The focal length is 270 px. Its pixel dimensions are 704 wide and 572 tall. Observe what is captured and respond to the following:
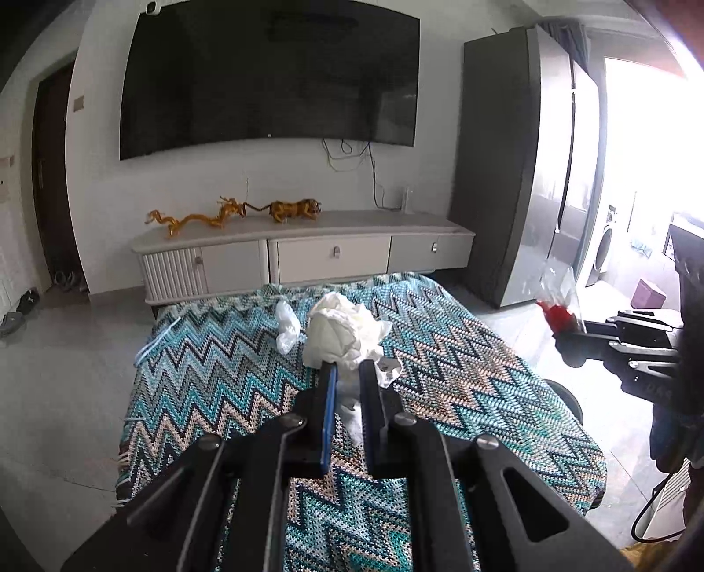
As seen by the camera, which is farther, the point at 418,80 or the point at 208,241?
the point at 418,80

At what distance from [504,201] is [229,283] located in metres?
1.48

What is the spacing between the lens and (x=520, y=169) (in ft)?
3.55

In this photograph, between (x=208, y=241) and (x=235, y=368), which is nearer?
(x=235, y=368)

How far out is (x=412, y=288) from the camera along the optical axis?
0.59 m

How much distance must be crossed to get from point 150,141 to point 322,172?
0.93m

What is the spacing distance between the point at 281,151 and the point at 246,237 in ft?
1.63

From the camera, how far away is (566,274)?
0.511 feet

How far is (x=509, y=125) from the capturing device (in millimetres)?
1051

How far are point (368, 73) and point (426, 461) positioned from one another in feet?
5.05

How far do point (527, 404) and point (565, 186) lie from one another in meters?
1.56

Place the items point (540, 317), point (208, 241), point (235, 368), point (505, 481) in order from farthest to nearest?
point (540, 317), point (208, 241), point (235, 368), point (505, 481)

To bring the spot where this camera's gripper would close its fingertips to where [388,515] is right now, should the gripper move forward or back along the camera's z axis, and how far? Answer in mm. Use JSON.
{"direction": "forward", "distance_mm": 61}

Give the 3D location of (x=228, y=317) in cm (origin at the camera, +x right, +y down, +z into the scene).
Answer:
(-21.0, 3.7, 44.0)

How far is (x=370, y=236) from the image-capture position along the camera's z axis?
128.1 cm

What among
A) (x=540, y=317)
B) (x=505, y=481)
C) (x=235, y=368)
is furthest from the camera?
(x=540, y=317)

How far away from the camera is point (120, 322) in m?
1.05

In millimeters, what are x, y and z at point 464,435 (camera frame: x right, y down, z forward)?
(140, 168, 274)

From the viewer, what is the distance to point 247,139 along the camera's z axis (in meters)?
1.09

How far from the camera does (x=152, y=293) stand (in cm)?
102.2

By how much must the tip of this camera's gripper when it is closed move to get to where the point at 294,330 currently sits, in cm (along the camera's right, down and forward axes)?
(-8.2, 1.7, 27.2)

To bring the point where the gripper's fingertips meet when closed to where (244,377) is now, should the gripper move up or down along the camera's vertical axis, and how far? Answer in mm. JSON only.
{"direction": "down", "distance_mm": 75}

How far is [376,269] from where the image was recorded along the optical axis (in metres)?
1.39

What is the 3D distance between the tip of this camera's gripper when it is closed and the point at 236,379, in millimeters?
262

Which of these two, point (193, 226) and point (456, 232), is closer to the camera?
point (193, 226)

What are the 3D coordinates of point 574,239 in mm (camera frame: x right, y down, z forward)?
(1635, -410, 1409)

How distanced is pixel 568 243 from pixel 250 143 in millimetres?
2067
